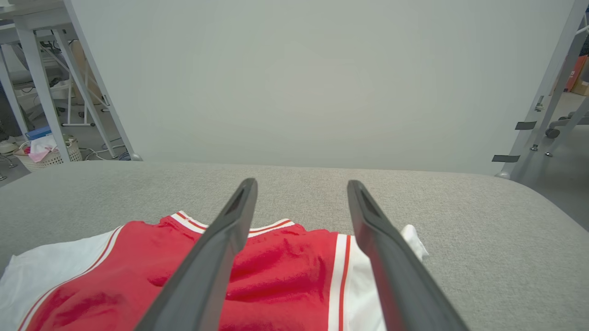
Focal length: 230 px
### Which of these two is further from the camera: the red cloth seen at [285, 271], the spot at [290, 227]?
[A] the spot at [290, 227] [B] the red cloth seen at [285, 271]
A

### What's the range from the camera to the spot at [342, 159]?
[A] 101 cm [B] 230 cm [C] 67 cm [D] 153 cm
C

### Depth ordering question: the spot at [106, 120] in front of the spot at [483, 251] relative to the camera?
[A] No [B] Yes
A

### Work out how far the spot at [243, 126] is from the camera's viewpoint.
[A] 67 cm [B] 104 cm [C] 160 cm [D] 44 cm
A

